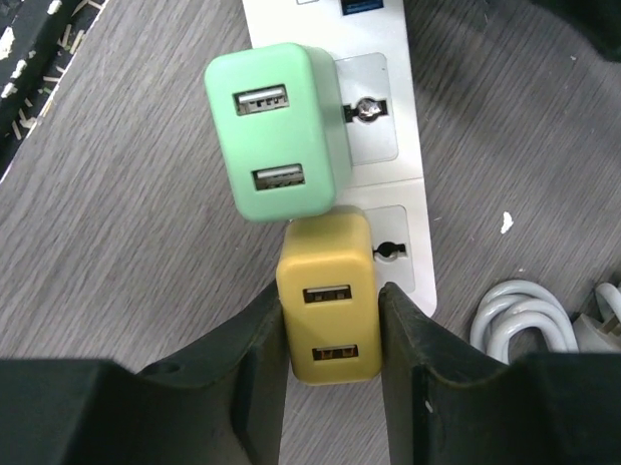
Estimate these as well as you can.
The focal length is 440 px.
range to the green plug at (x=273, y=130) = 11 centimetres
the spot at pixel (x=282, y=201) observed depth = 11 centimetres
camera-to-yellow plug at (x=330, y=291) distance = 12 centimetres
the spot at pixel (x=314, y=362) depth = 12 centimetres
the spot at pixel (x=383, y=21) vs the spot at pixel (x=446, y=55) closest = the spot at pixel (x=383, y=21)
